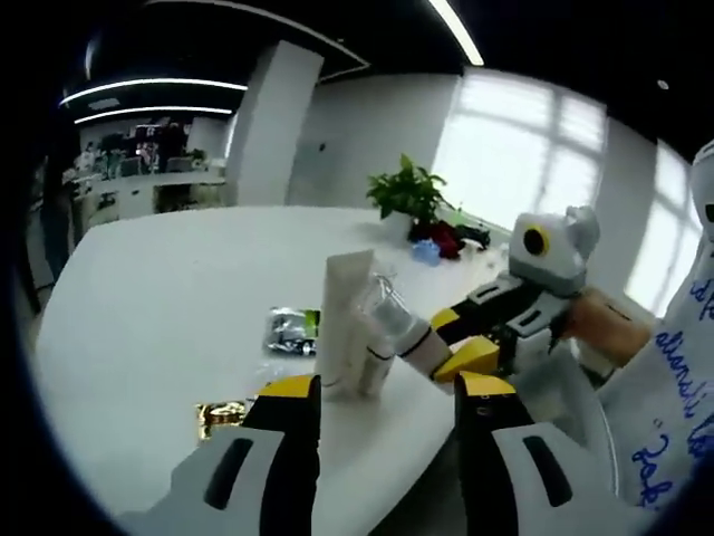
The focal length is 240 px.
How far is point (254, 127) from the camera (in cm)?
190.4
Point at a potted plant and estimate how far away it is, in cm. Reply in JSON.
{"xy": [407, 198], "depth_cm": 92.6}
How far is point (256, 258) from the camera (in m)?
0.539
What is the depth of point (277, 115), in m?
2.014
